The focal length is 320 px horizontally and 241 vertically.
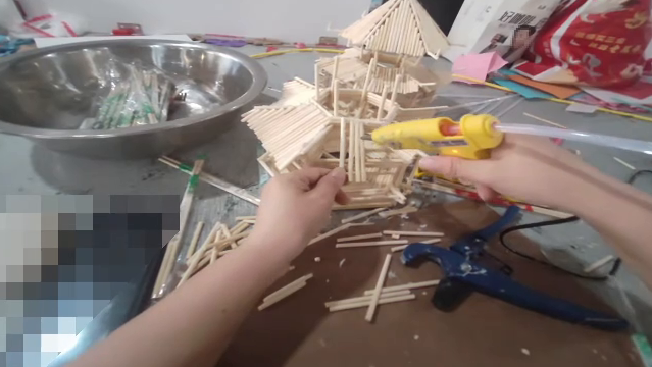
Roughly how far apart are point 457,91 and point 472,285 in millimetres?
532

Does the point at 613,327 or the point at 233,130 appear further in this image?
the point at 233,130

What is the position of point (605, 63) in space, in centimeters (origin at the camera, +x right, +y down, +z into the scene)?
(68.3, -38.5, 69.3)

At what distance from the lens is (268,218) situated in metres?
0.258

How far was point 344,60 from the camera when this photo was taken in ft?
1.552

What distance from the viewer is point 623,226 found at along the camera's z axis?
19.3cm

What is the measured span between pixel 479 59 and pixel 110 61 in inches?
29.50

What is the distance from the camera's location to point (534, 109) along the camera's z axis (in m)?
0.633

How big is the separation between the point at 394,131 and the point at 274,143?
13.2 cm

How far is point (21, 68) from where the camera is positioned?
0.343 metres

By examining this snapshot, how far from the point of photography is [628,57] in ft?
2.202

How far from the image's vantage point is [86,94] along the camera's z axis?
413 millimetres

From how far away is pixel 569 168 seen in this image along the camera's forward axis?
196 mm

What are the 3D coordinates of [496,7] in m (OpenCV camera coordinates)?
(0.403, -0.543, 0.638)

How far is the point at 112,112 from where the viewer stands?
401 millimetres

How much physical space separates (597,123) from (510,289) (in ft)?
1.873

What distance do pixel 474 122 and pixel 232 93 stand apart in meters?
0.374

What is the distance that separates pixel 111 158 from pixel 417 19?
46.0cm

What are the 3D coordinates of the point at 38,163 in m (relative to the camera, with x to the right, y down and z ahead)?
(-0.336, -0.035, 0.396)
